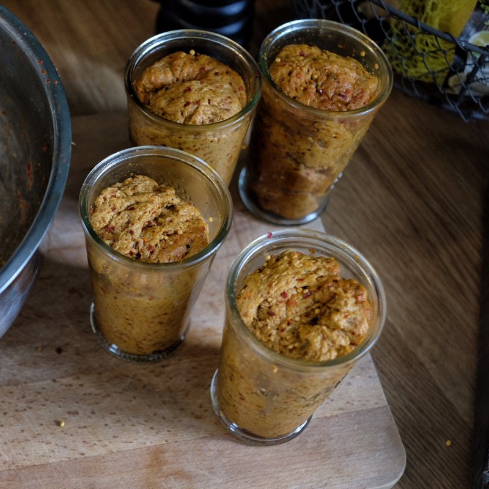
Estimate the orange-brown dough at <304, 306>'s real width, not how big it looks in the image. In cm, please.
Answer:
7.4
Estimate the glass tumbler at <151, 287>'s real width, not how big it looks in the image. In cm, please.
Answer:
7.6
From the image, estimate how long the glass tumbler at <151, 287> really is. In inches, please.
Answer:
5.1
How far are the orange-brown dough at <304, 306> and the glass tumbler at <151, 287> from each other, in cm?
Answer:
8.8
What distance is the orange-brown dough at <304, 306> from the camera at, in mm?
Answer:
588
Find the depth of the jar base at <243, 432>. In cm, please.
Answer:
63.7
